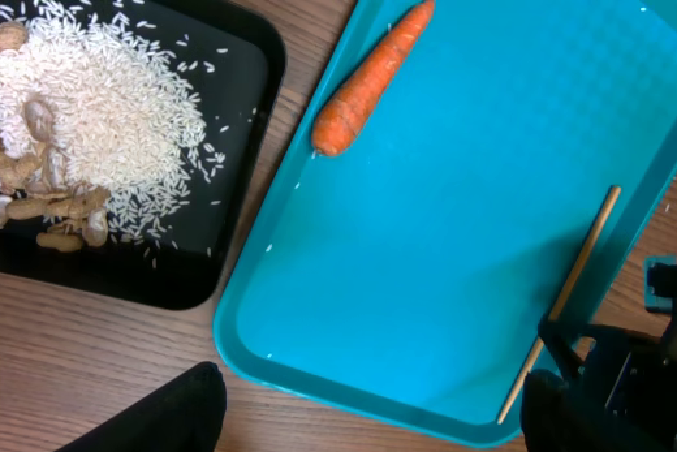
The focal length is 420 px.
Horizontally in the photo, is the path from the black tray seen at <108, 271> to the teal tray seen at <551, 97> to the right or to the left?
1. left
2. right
2
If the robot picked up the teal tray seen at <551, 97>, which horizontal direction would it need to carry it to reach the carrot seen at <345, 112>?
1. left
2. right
1
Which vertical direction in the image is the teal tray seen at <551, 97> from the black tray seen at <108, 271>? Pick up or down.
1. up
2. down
1
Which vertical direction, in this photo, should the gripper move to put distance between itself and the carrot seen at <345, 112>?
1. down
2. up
1
